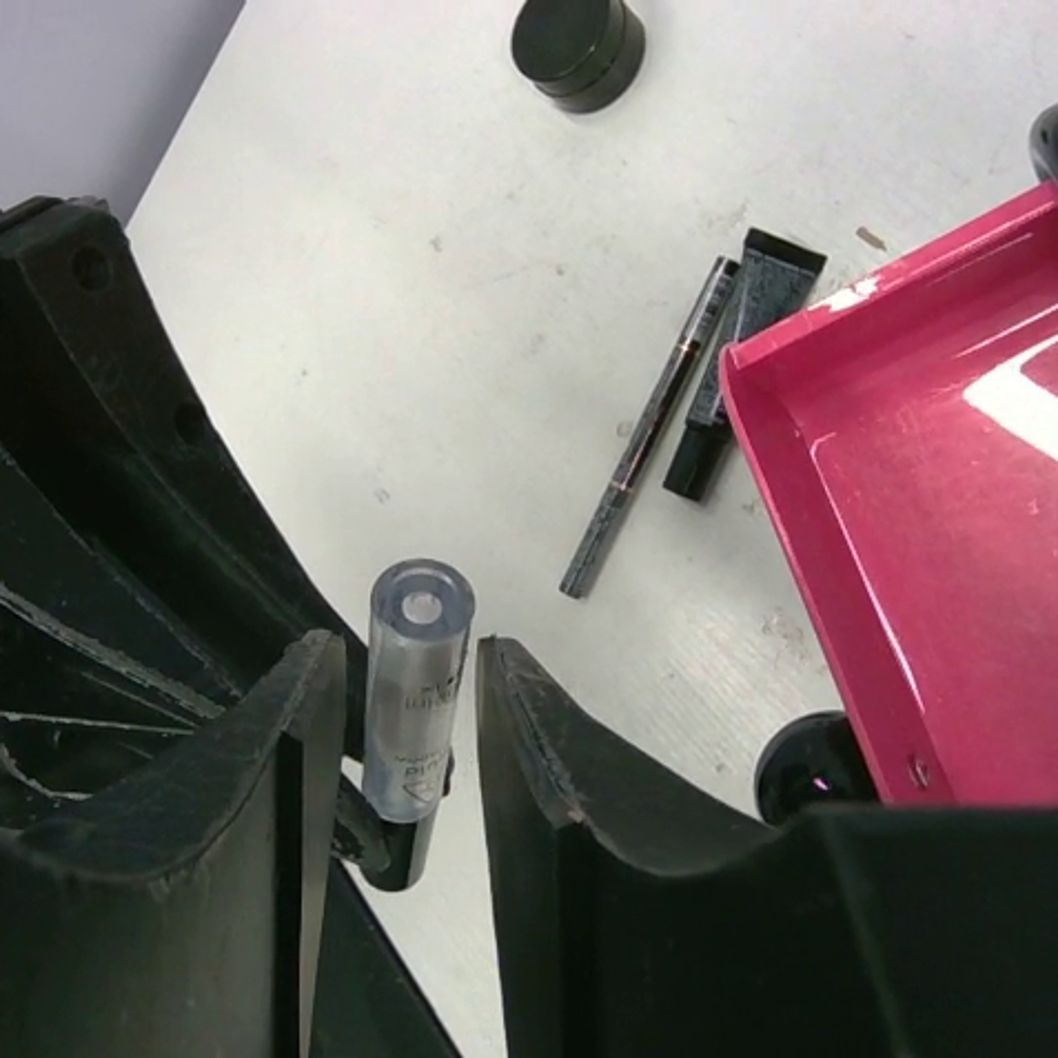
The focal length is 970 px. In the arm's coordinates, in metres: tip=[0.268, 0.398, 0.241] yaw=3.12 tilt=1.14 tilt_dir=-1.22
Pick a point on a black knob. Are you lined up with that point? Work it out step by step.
Black knob: pixel (586, 72)
Going straight down, the gripper lands at: (828, 654)
Gap right in the image: about -0.072 m
Gap up in the image: about 0.228 m
Image right, in the arm's axes = (cos(yaw), sin(yaw)) = (cos(3.12), sin(3.12)) = (-1.000, 0.022)
Image up, in the arm's axes = (-sin(yaw), cos(yaw)) = (-0.022, -1.000)
Move = gap right * image right + gap up * image up = -0.072 * (-1.000, 0.022) + 0.228 * (-0.022, -1.000) = (0.067, -0.230) m
Goal = tip + move = (0.268, 0.398) + (0.067, -0.230) = (0.335, 0.168) m
Distance to move = sqrt(0.067^2 + (-0.230)^2) = 0.240 m
Lined up (within 0.02 m)? 0.240 >= 0.02, so no
